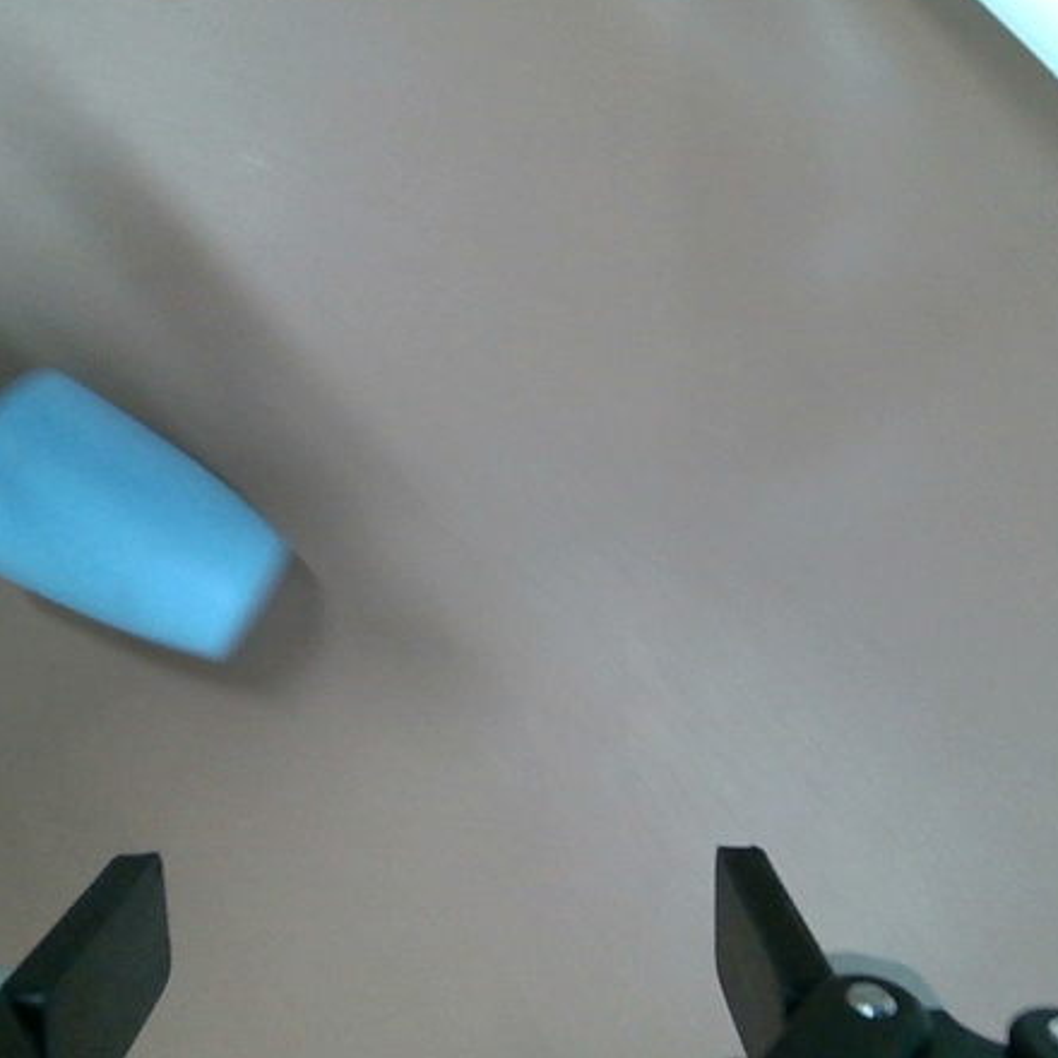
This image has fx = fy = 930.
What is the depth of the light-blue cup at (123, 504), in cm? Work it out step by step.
True size ~ 7.0 cm
Edges: (61, 602), (164, 440)
Apparent size = sqrt((164 - 61)**2 + (602 - 440)**2) = 192 px
Depth = focal length * true size / apparent size = 930 * 7.0 / 192 = 33.9 cm
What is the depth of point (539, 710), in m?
0.389
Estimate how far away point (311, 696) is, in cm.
38.5
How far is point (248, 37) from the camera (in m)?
0.389
